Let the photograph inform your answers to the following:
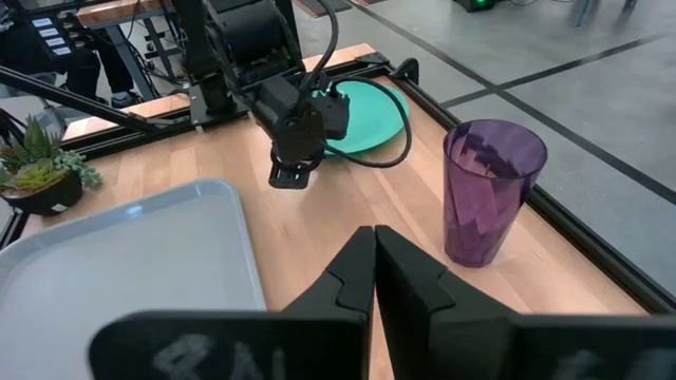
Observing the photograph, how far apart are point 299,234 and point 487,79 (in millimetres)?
2349

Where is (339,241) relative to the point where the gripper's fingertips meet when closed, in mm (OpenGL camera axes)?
(-8, -51, -353)

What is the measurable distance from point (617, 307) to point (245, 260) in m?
0.43

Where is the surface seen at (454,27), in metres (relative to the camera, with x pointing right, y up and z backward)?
(1.069, 1.482, -3.089)

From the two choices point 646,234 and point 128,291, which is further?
point 646,234

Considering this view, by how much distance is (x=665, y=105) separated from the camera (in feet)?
6.38

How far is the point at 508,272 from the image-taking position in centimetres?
39.9

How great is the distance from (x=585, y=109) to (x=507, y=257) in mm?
2116

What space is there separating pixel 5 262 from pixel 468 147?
2.138 feet

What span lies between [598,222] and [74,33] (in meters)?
2.69

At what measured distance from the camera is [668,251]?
51.28 inches

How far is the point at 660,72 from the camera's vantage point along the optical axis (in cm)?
220.3

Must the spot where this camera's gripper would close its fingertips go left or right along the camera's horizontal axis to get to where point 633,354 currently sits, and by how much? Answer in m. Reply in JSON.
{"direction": "right", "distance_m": 0.019}

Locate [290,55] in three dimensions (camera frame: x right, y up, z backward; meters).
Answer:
(-0.052, 0.149, -0.377)

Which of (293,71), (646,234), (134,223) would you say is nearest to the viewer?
(293,71)

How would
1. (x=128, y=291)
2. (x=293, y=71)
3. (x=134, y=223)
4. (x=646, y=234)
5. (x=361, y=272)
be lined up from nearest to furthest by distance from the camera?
(x=361, y=272) → (x=293, y=71) → (x=128, y=291) → (x=134, y=223) → (x=646, y=234)

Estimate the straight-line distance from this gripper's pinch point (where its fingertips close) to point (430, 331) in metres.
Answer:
0.05

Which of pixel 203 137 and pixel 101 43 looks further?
pixel 101 43

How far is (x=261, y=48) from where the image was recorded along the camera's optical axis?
36.2 cm

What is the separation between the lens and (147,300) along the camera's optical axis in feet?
1.41

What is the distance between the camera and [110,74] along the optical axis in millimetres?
2120

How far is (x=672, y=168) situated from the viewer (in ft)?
5.24

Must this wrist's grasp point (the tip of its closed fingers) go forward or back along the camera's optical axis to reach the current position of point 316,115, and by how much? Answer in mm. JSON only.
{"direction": "forward", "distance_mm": 252}

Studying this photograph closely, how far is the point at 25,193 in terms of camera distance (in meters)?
0.52

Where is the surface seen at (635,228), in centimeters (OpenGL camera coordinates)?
(123.1, -16.0, -138.9)

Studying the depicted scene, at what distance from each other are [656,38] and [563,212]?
10.520ft

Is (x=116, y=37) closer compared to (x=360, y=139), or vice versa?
(x=360, y=139)
